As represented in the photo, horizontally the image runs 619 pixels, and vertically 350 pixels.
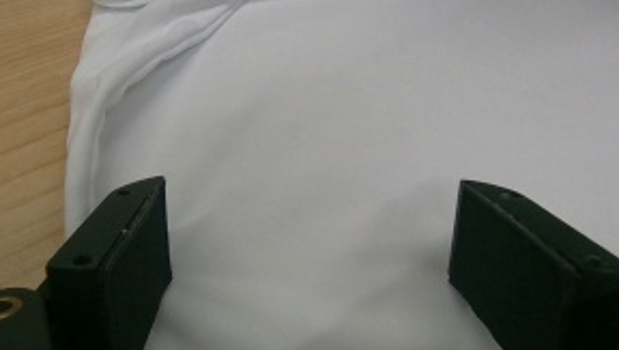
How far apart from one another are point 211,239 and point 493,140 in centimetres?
7.3

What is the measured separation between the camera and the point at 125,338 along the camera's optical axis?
6.7 cm

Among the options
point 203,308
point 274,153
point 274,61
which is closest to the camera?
point 203,308

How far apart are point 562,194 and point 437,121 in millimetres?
32

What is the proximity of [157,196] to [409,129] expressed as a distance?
64mm

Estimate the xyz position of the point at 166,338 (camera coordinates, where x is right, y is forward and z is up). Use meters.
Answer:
(-0.026, 0.083, -0.030)

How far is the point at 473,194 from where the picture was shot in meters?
0.09

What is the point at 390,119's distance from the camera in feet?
0.39

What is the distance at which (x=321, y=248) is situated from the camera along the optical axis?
0.313ft

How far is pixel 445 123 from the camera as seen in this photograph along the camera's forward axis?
0.396ft

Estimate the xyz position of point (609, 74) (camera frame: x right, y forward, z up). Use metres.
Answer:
(0.086, 0.141, 0.029)

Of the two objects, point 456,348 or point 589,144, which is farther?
point 589,144

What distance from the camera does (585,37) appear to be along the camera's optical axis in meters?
0.15

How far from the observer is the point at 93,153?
0.10 metres

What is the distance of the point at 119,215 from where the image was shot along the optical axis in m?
0.07

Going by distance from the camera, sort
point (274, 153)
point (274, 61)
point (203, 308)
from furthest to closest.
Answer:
1. point (274, 61)
2. point (274, 153)
3. point (203, 308)

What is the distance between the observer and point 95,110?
10.9 cm

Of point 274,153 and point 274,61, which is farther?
point 274,61

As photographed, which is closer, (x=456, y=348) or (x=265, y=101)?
(x=456, y=348)

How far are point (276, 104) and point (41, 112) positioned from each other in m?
0.07

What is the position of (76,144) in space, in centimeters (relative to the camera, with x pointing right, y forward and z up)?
(-5.7, 10.9, 0.7)
